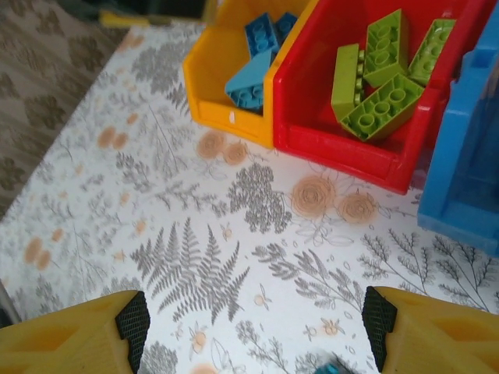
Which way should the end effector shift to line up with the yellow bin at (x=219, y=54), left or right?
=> Left, no doubt.
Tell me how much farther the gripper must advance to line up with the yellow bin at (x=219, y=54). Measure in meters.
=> Something like 0.294m.
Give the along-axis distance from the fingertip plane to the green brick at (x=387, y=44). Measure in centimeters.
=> Roughly 23.3cm ahead of the tips.
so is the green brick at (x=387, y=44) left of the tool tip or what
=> no
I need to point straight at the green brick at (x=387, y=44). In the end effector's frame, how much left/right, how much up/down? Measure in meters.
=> You'd move 0.124m to the right and 0.073m up.
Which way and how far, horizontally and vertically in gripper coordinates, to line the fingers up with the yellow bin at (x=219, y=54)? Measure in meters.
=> Move 0.034m to the left and 0.062m up.
